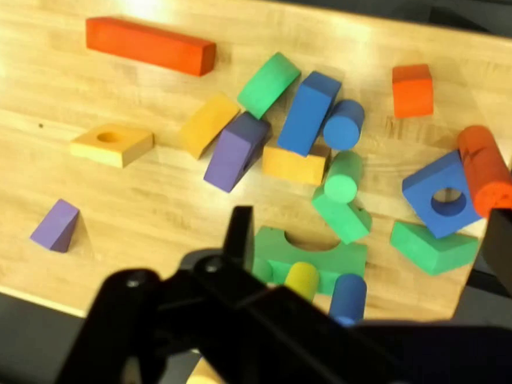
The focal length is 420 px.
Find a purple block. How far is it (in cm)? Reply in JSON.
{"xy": [234, 153], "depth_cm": 47.9}
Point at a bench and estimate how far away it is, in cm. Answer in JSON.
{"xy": [136, 210], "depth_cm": 64.4}
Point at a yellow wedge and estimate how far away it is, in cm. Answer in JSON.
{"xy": [209, 124], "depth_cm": 52.2}
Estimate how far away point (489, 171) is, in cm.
36.8
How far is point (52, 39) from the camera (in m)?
0.564
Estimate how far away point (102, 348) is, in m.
0.083
